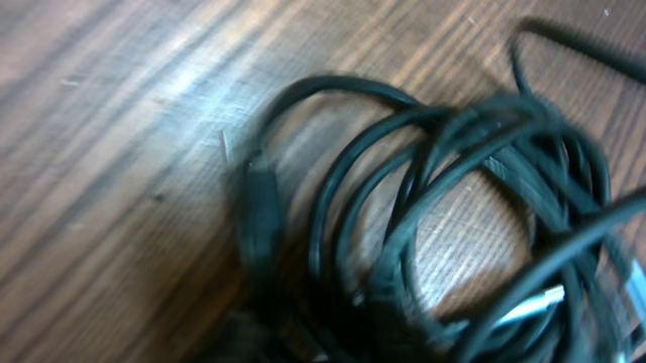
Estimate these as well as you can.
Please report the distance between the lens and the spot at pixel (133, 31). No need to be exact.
Estimated at 9 cm.
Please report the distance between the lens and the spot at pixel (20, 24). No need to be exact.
Estimated at 9 cm.
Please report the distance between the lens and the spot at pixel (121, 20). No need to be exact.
Estimated at 9 cm.
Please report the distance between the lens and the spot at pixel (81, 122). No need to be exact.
Estimated at 9 cm.
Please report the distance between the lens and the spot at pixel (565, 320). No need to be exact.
Estimated at 11 cm.
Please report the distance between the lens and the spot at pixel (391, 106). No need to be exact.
Estimated at 11 cm.
